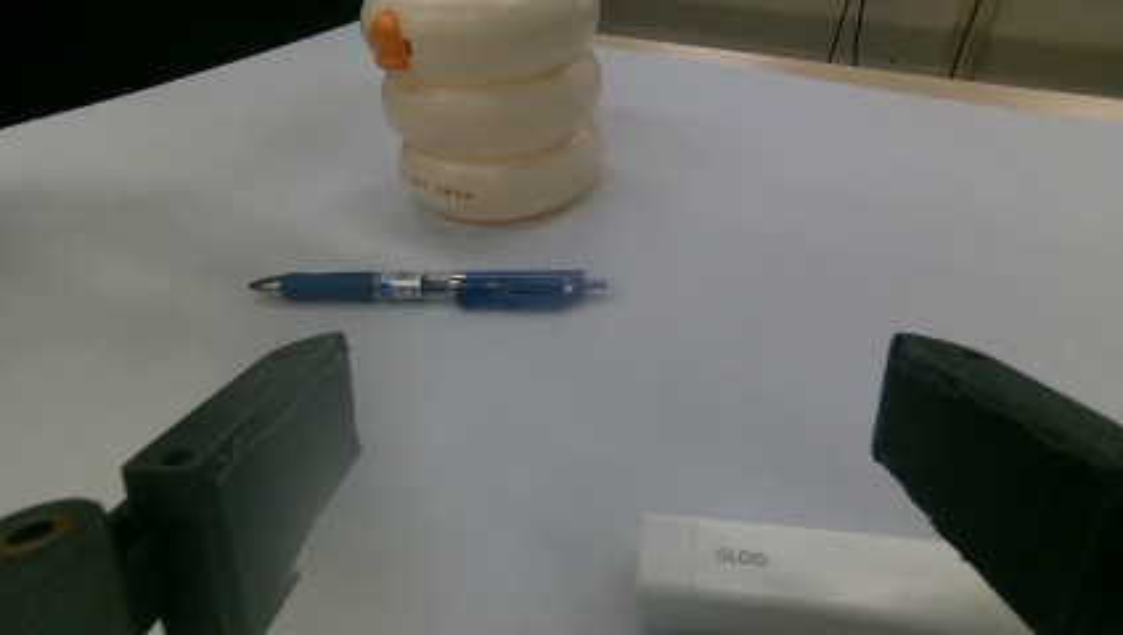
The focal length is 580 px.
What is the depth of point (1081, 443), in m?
0.059
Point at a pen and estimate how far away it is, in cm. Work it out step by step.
Pixel: (538, 287)
Endpoints: (252, 289), (607, 289)
Apparent size = 607 - 252 = 355 px
Physical size ≈ 14.7 cm
Distance = focal length * physical size / apparent size = 580 * 14.7 / 355 = 24.0 cm
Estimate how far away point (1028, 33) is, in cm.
114.3
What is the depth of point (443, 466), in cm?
16.9
